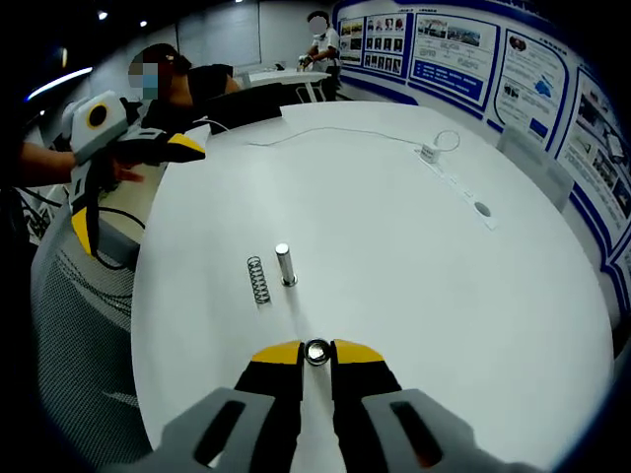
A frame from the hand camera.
Give me the range from the camera to the spot at x=408, y=95. In mm, please.
Its depth is about 2066 mm.
Point to a bare pin.
x=284, y=264
Length of the straight line joining the spot at x=383, y=400 and the spot at x=360, y=84, in mm?
I get 4125 mm.
